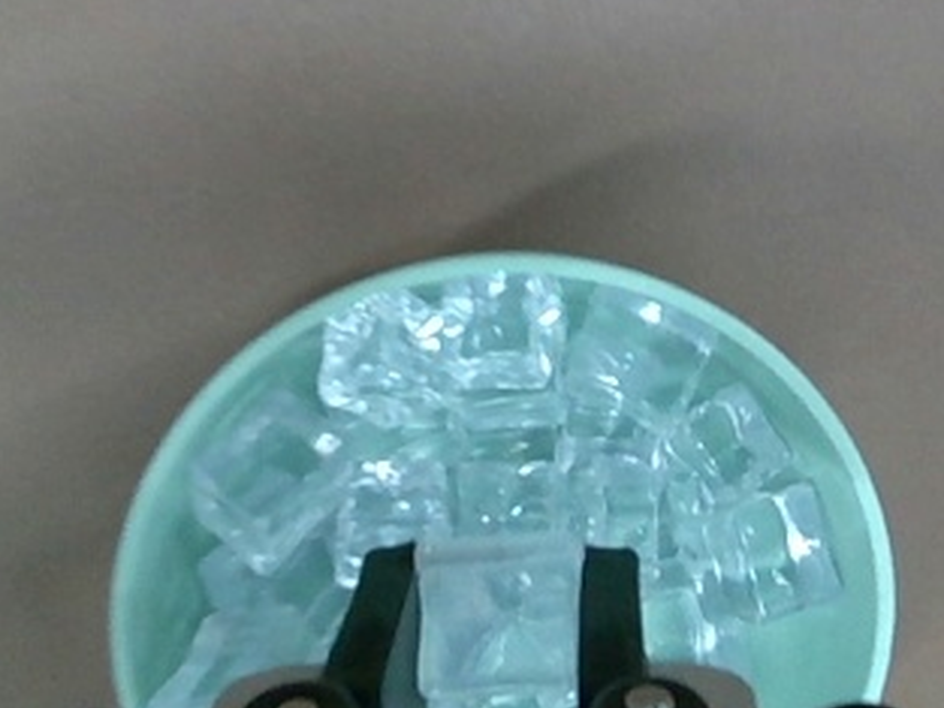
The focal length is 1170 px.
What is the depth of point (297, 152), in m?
0.236
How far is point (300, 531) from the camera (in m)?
0.215
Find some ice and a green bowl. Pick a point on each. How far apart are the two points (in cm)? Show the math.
Ice: pixel (263, 483), depth ≈ 21.1 cm
Green bowl: pixel (821, 658), depth ≈ 21.1 cm
Offset in the image plane ≈ 10.6 cm
Depth offset = 21.1 - 21.1 = 0.0 cm
Distance = sqrt(offset in the image plane^2 + depth offset^2) = sqrt(10.6^2 + 0.0^2) = 10.6 cm
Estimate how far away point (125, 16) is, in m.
0.229
